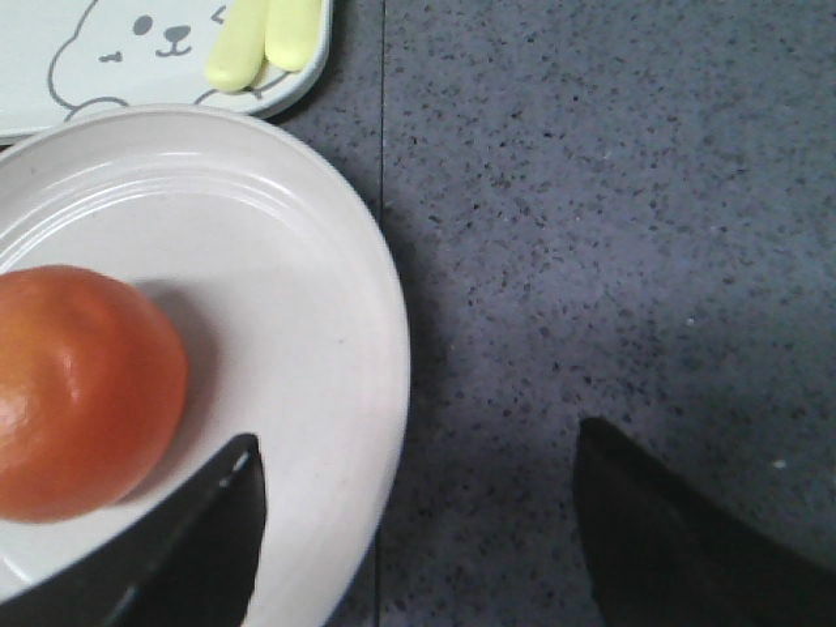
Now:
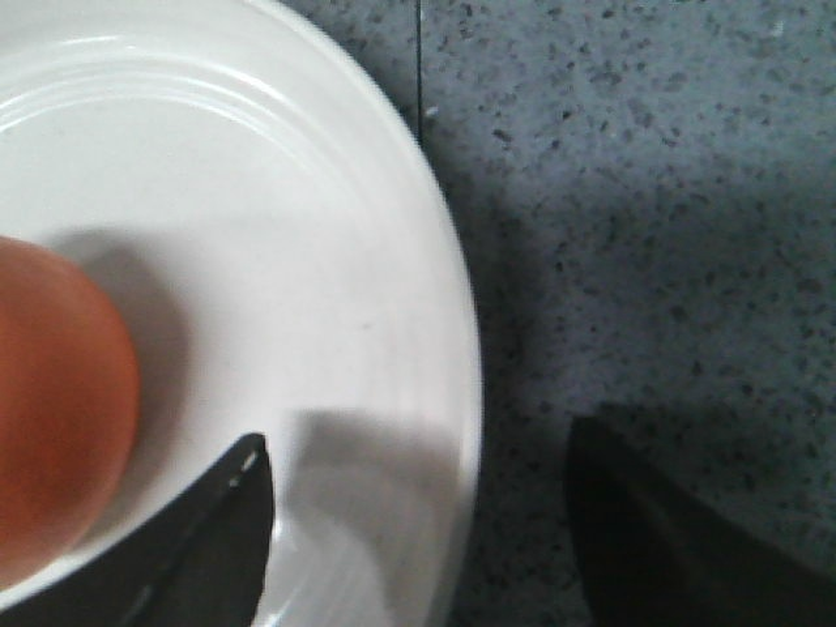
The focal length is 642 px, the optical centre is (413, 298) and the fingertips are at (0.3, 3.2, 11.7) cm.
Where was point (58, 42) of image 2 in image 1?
[139, 155]
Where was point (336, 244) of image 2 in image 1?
[322, 288]
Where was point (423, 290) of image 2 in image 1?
[378, 313]
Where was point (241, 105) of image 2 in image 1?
[261, 198]
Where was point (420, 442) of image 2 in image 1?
[374, 414]
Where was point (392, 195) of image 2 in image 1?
[360, 253]
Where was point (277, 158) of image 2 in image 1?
[285, 232]
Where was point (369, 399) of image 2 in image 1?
[341, 390]
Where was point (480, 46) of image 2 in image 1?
[421, 163]
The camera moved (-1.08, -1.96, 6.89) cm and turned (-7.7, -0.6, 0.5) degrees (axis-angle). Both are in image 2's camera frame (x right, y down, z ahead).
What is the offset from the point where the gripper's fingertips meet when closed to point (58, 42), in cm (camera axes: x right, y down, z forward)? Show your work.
Same point in image 1: (139, 155)
Lens distortion: small
With the camera's turn undone = (139, 155) rotated by (7.7, 0.6, -0.5) degrees = (134, 64)
Disparity in x = 134 − 58 = 76 px
Pixels from centre = 134 − 413 = -279 px
Depth = (focal length × move right − pixels from centre × move ahead) / disparity = (642 × (-1.08) − (-279) × 6.89) / 76 = (-693.36 − (-1922.31)) / 76 = 1228.95 / 76 = 16.2 cm
Right of the camera = (x − centre x) × depth / focal length = (58 − 413) × 16.2 / 642 = -9.0 cm
Down from the camera = (y − centre y) × depth / focal length = (42 − 298) × 16.2 / 642 = -6.5 cm
Offset = (right, down, depth) − fingertips = (-9.0, -6.5, 16.2) − (0.3, 3.2, 11.7) = (-9.3, -9.7, 4.5) cm
Between the fingers? no
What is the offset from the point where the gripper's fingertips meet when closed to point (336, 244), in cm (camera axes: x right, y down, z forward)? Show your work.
Same point in image 1: (322, 288)
Lens distortion: small
With the camera's turn undone = (322, 288) rotated by (7.7, 0.6, -0.5) degrees = (327, 202)
Disparity in y = 202 − 244 = -42 px
Pixels from centre = 202 − 298 = -96 px
Depth = (focal length × move down − pixels from centre × move ahead) / disparity = (642 × (-1.96) − (-96) × 6.89) / (-42) = (-1258.32 − (-661.44)) / (-42) = -596.88 / (-42) = 14.2 cm
Right of the camera = (x − centre x) × depth / focal length = (336 − 413) × 14.2 / 642 = -1.7 cm
Down from the camera = (y − centre y) × depth / focal length = (244 − 298) × 14.2 / 642 = -1.2 cm
Offset = (right, down, depth) − fingertips = (-1.7, -1.2, 14.2) − (0.3, 3.2, 11.7) = (-2.0, -4.4, 2.5) cm
Between the fingers? no
